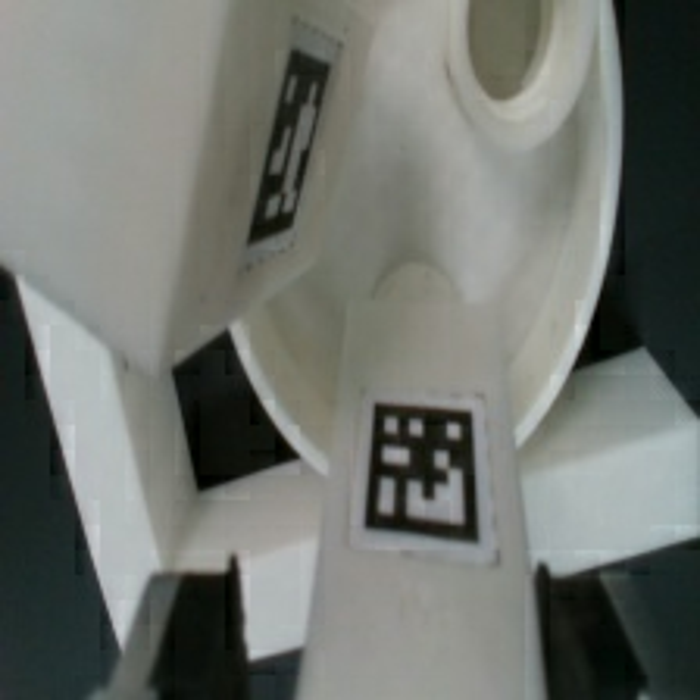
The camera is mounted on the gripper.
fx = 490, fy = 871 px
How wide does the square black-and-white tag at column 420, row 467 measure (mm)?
That'd be about 25 millimeters.
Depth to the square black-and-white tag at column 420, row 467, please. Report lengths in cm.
The camera is 9.6 centimeters from the square black-and-white tag at column 420, row 467.
